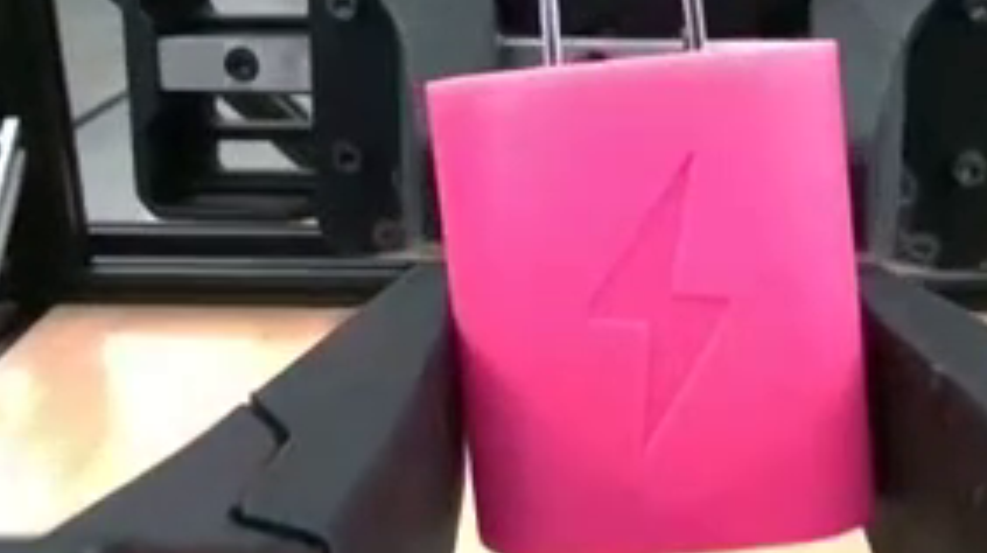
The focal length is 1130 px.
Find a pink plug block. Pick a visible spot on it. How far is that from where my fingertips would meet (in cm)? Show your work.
Where the fingertips would meet: pixel (648, 303), depth ≈ 10.9 cm
Pink plug block: pixel (645, 176), depth ≈ 8.5 cm
Ahead = object depth − fingertip depth = 8.5 − 10.9 = -2.4 cm
Right of the fingertips ≈ -0.2 cm
Down from the fingertips ≈ -1.4 cm
Distance = √(ahead² + right² + down²) = √((-2.4)² + (-0.2)² + (-1.4)²) = 2.8 cm
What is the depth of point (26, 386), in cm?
52.9
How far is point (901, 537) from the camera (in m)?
0.088
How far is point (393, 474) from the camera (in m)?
0.071
